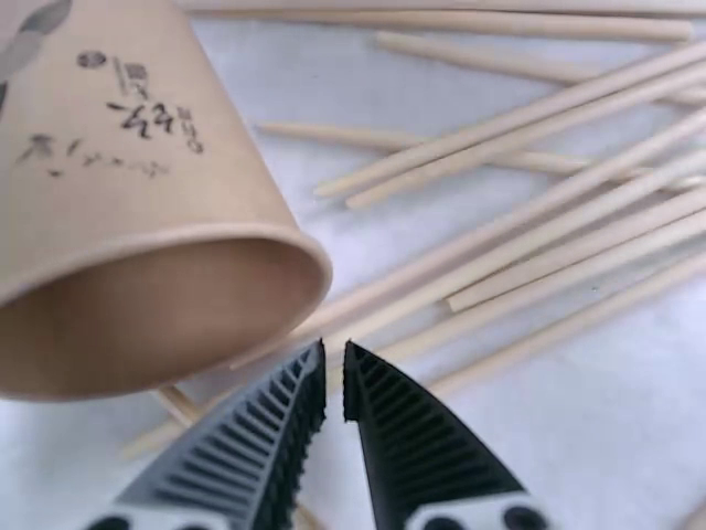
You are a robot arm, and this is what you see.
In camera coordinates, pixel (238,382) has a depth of 14.2 cm.
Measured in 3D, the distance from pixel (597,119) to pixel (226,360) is 12.6 cm.
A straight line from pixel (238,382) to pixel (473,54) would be 12.1 cm long.
